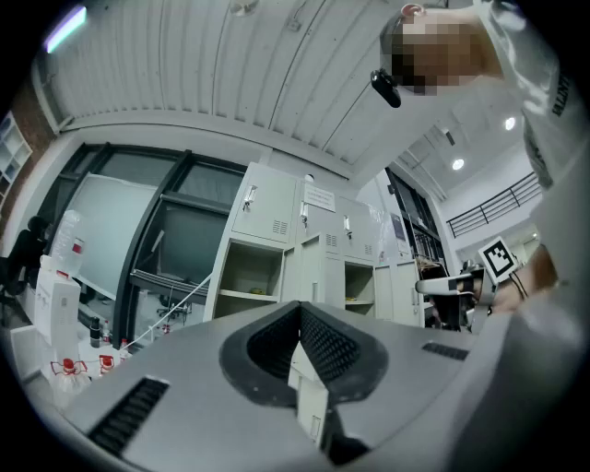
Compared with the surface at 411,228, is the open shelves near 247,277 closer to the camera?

Yes

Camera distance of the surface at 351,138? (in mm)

1469 mm

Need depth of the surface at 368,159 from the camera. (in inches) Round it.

60 in

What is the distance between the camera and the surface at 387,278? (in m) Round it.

0.72 m

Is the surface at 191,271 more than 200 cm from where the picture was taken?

No

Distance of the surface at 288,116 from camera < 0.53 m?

No

